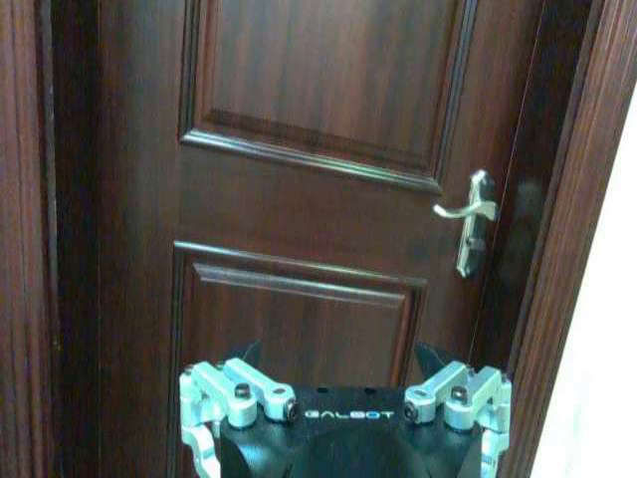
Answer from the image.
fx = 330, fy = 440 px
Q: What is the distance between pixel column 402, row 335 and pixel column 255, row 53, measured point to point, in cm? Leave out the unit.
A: 42.7
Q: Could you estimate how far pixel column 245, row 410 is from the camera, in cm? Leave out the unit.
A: 12.2
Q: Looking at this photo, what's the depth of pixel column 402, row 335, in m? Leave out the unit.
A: 0.583
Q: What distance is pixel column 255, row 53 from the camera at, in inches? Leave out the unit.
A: 18.7
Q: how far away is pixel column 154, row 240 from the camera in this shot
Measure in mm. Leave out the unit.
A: 504
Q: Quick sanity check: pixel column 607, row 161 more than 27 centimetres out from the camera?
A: yes
